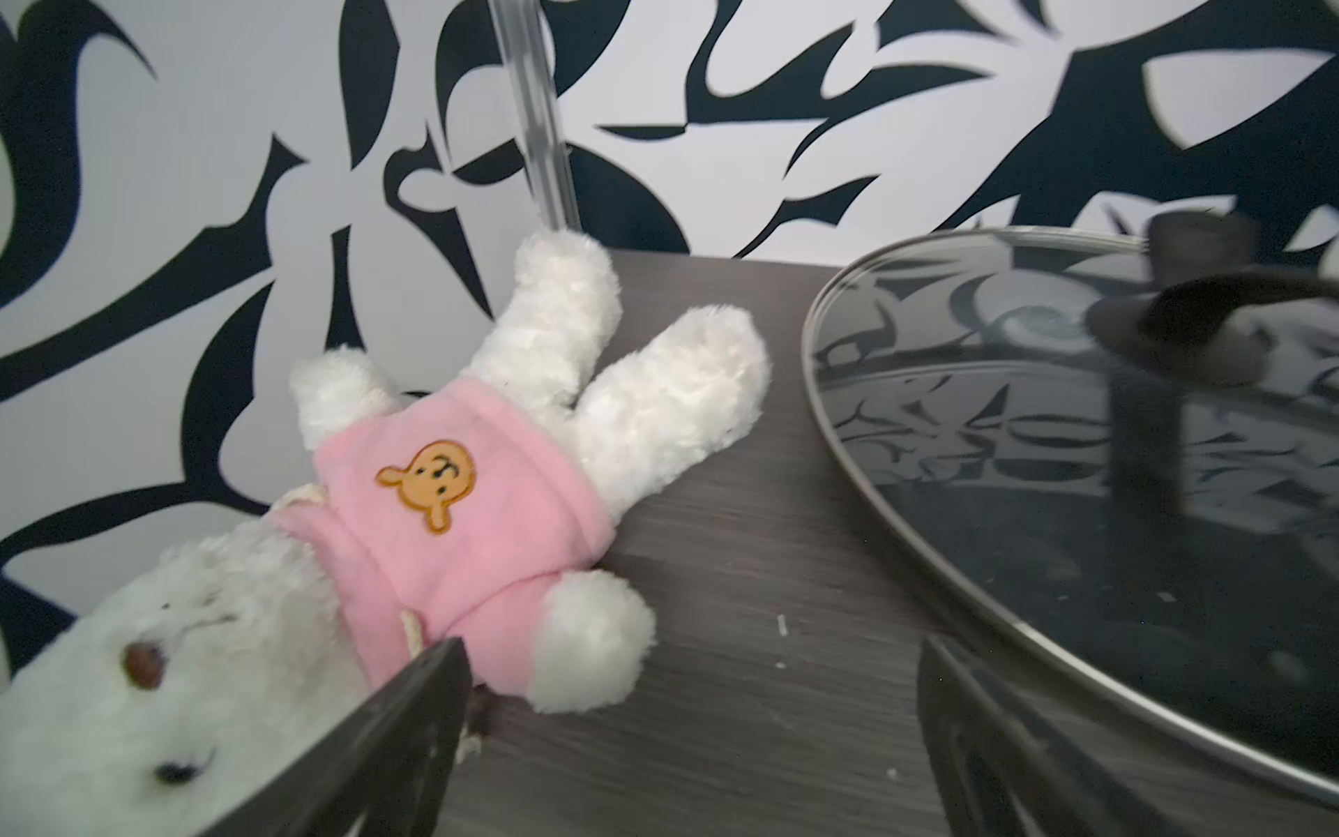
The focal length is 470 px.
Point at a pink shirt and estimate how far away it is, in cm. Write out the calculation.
Location: (462, 510)
Opposite edges: (380, 417), (529, 662)
Size in the image = sqrt((529 - 380)**2 + (662 - 417)**2) = 287 px
Actual size ~ 11.9 cm
Distance = focal length * actual size / size in the image = 470 * 11.9 / 287 = 19.5 cm
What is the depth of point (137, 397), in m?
0.225
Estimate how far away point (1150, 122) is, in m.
0.394
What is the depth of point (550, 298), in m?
0.265
